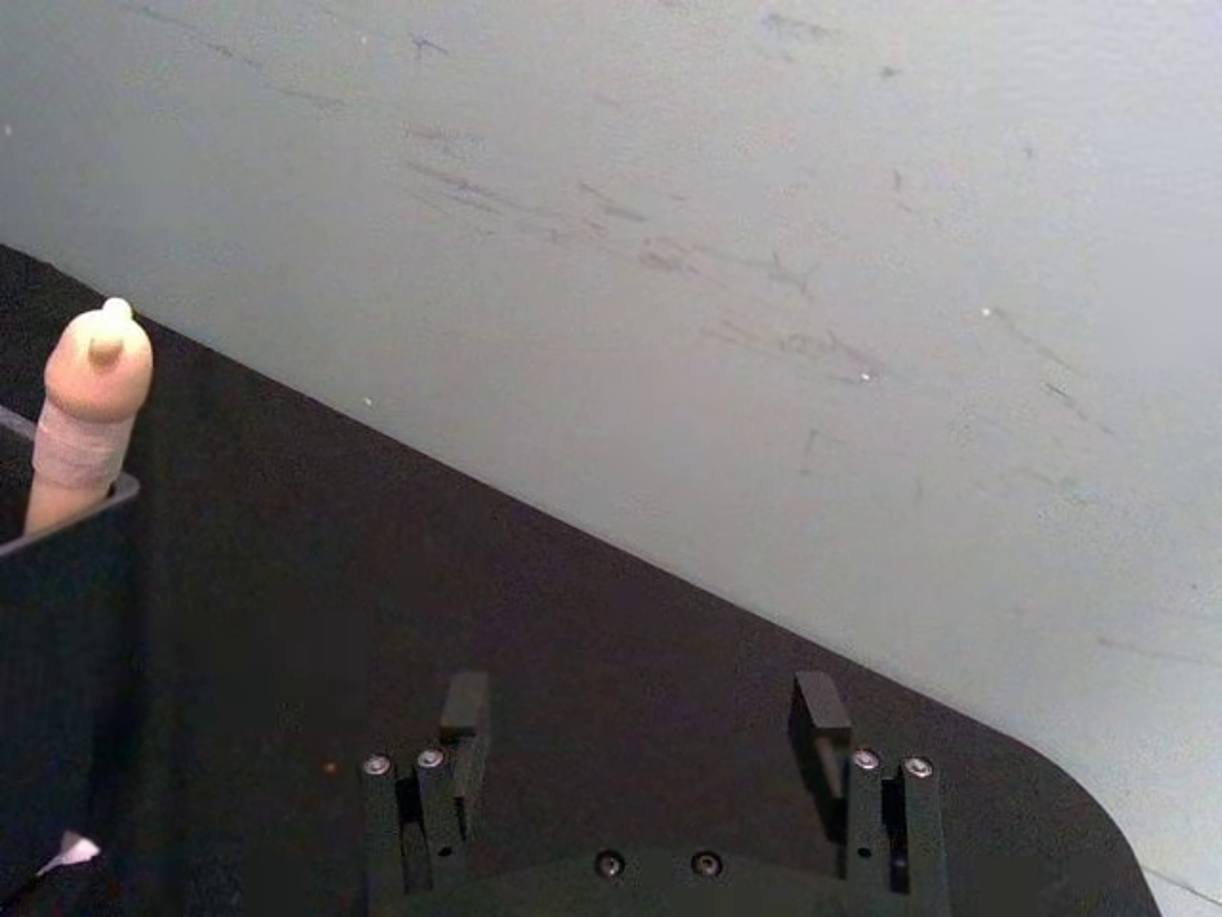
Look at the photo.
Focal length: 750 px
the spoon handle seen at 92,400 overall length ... 4.6 cm
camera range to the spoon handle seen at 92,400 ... 14.1 cm
